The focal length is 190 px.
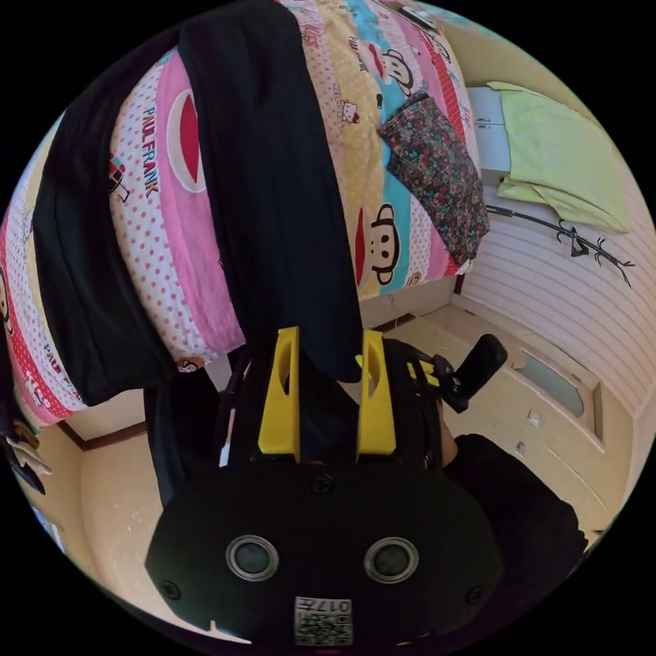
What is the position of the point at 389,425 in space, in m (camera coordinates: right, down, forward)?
(0.024, 0.035, 0.069)

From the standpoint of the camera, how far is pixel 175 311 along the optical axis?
0.231 meters

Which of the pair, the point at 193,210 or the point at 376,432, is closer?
the point at 376,432

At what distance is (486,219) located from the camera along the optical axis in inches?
18.52

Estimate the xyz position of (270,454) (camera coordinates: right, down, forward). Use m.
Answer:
(-0.021, 0.043, 0.061)

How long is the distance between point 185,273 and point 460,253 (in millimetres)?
718

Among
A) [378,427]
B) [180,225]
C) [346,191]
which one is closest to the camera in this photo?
[378,427]

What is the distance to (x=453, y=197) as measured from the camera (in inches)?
15.24

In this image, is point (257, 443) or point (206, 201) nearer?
point (257, 443)

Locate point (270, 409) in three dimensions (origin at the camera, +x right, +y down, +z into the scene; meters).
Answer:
(-0.024, 0.030, 0.074)

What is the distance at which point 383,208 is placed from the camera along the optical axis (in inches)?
13.76

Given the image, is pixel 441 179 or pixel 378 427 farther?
pixel 441 179

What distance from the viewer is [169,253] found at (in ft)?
0.656

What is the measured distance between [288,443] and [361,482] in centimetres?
3.0

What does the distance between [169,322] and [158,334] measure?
0.089 feet

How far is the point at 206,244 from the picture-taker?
0.228 meters

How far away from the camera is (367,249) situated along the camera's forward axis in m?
0.376

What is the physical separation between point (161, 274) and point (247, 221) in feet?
0.475

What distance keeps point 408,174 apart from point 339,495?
0.528 m

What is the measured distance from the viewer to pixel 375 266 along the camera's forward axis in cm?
40.3

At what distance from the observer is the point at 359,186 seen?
0.306m

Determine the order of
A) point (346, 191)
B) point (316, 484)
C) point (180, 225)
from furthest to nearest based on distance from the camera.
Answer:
point (346, 191), point (180, 225), point (316, 484)

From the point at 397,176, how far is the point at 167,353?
556mm
